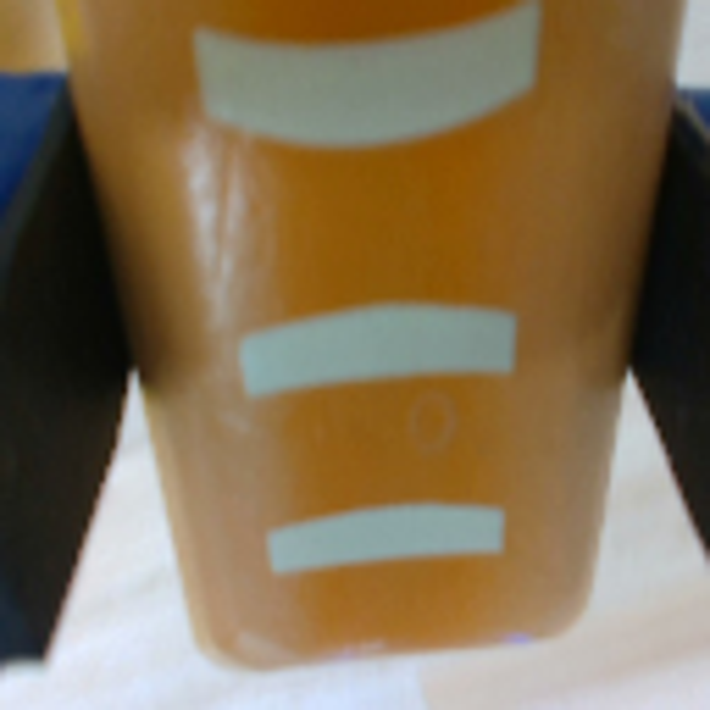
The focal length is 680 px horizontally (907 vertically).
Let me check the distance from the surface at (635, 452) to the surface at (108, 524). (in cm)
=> 17.0 centimeters.
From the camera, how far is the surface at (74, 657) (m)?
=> 0.253 meters.
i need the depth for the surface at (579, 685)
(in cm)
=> 26.8 centimeters.
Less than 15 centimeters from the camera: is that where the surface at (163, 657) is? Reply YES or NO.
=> NO.
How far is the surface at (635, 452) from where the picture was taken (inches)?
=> 8.6 inches.
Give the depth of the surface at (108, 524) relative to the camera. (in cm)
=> 22.4 centimeters.
